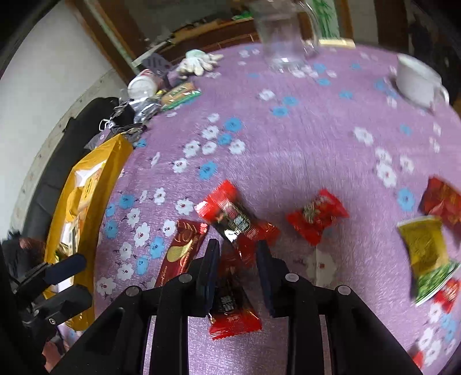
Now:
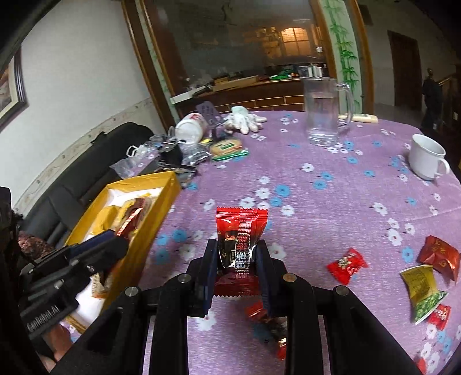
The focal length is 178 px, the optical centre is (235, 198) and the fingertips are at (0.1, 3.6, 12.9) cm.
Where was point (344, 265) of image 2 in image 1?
[313, 214]
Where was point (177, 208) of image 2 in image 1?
[125, 171]
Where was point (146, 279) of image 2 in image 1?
[100, 257]
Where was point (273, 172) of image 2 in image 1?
[224, 107]
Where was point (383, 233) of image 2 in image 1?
[369, 167]
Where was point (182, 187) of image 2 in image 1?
[134, 148]
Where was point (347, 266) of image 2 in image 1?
[317, 216]
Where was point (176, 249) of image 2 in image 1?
[124, 217]
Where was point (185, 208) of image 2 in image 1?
[131, 169]
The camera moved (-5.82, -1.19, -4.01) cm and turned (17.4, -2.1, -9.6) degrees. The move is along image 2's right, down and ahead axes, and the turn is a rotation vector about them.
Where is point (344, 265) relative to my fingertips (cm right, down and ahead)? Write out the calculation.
Same point in image 1: (313, 214)
Lens distortion: too large to triangulate
Depth by eye: about 14.6 cm
Right of the camera: about 11.2 cm
Down from the camera: about 6.8 cm
From the fingertips = (right, down, depth) - fingertips = (11.2, 6.8, 14.6) - (0.1, 3.6, 12.9) = (11.1, 3.2, 1.7) cm
Would the fingertips close on that exact spot? no
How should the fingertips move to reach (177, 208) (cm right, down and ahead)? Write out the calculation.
Same point in image 1: (125, 171)
Lens distortion: too large to triangulate
Depth by eye: about 27.6 cm
Right of the camera: about -9.3 cm
Down from the camera: about 1.6 cm
From the fingertips = (right, down, depth) - fingertips = (-9.3, 1.6, 27.6) - (0.1, 3.6, 12.9) = (-9.4, -2.0, 14.7) cm
Would the fingertips close on that exact spot? no
